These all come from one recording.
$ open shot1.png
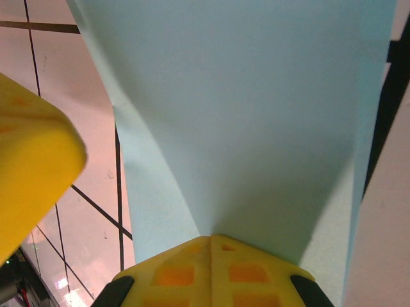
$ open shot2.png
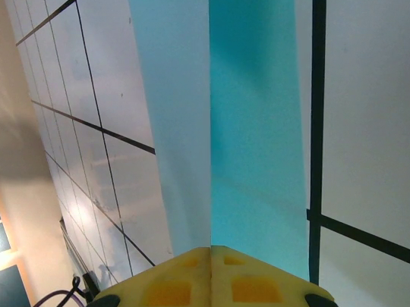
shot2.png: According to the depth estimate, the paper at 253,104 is ten centimetres from the camera.
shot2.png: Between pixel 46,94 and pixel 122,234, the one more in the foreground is pixel 122,234.
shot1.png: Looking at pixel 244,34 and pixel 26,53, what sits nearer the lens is pixel 244,34.
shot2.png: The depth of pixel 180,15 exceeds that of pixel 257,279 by five centimetres.
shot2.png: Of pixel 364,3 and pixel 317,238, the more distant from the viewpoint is pixel 317,238.
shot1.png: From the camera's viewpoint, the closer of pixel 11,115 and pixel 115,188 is pixel 11,115.
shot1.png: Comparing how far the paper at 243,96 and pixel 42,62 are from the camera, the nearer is the paper at 243,96.
